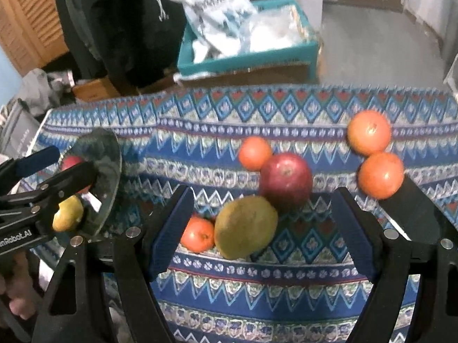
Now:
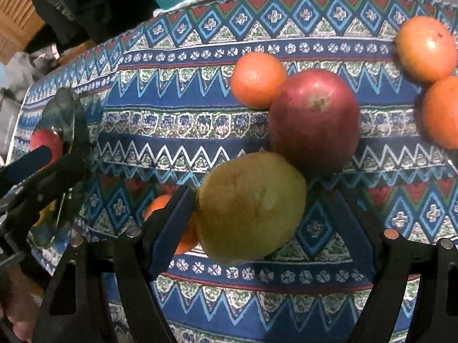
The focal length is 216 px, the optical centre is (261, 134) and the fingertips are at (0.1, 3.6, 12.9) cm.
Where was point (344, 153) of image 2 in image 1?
[302, 201]
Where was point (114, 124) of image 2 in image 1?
[153, 167]
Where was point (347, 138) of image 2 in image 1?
[304, 193]
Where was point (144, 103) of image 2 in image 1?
[177, 157]
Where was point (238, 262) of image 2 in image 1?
[235, 263]
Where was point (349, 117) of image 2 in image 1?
[305, 182]
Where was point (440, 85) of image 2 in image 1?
[371, 158]
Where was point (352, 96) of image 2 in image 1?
[309, 168]
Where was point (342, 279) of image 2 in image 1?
[300, 277]
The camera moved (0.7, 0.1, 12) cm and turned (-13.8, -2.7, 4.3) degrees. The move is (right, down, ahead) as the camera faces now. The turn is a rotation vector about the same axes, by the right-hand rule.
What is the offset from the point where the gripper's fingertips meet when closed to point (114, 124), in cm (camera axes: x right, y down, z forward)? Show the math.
In image 1: (153, 167)
Lens distortion: too large to triangulate
Depth: about 19.0 cm
Right of the camera: about -15.6 cm
Down from the camera: about -1.1 cm
Offset = (right, down, depth) - fingertips = (-15.6, -1.1, 19.0) - (0.1, 3.6, 12.9) = (-15.7, -4.7, 6.1) cm
Between the fingers? no
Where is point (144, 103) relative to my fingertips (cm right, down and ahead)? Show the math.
In image 1: (177, 157)
Lens distortion: too large to triangulate
Depth: about 19.7 cm
Right of the camera: about -12.1 cm
Down from the camera: about -3.1 cm
Offset = (right, down, depth) - fingertips = (-12.1, -3.1, 19.7) - (0.1, 3.6, 12.9) = (-12.2, -6.7, 6.8) cm
Between the fingers? no
